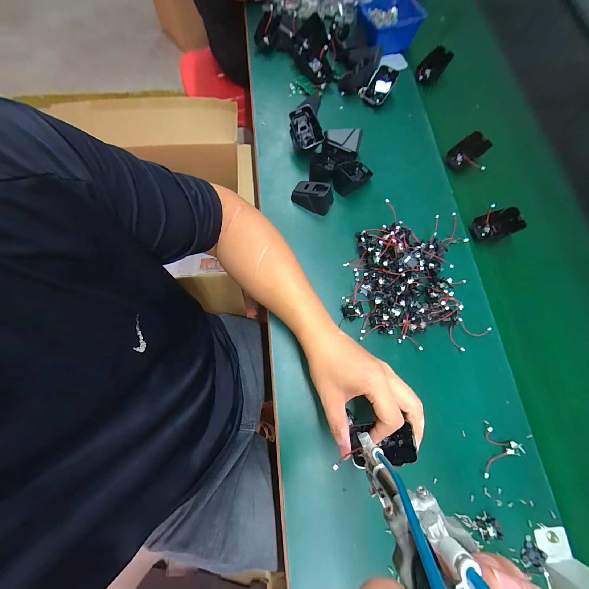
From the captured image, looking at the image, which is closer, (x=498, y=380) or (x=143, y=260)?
(x=143, y=260)

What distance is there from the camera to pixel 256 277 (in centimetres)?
34.3

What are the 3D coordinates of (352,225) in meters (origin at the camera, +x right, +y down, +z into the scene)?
(0.100, -0.118, 0.439)

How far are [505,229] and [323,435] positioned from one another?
0.44 meters

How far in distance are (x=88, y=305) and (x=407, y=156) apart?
1.827 feet

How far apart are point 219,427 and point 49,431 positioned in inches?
9.20

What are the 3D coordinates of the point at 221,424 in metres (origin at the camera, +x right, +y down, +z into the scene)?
(-0.115, 0.205, 0.403)

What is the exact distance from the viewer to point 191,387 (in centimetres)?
36.7

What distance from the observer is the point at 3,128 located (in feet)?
0.56

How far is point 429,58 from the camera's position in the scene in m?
0.54

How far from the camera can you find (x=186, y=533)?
1.313 feet

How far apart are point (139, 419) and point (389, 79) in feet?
2.26

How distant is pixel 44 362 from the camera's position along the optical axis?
0.20 m

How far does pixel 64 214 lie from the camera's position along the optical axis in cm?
20.2

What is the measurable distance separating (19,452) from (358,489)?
337 millimetres

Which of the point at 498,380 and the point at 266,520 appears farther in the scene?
the point at 266,520

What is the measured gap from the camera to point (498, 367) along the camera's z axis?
0.37m

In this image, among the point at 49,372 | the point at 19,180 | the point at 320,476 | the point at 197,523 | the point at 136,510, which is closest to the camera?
the point at 19,180

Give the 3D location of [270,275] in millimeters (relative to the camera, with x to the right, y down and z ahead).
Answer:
(-32, -25, 336)

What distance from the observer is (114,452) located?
0.25 metres

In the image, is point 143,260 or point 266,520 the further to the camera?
point 266,520

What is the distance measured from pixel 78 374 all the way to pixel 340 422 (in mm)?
259

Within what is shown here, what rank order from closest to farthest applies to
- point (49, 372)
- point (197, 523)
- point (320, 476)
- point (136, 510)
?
point (49, 372) → point (136, 510) → point (320, 476) → point (197, 523)
